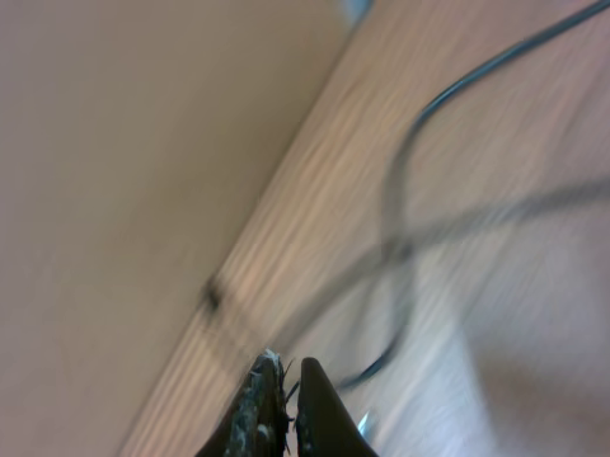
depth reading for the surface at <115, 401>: 309mm.
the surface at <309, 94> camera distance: 323mm.
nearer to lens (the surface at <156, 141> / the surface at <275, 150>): The surface at <156, 141>.
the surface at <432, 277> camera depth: 242mm.
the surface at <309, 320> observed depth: 275mm.
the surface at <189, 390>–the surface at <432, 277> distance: 200mm.
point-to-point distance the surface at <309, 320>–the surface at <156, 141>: 150mm.
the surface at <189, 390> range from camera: 311mm.
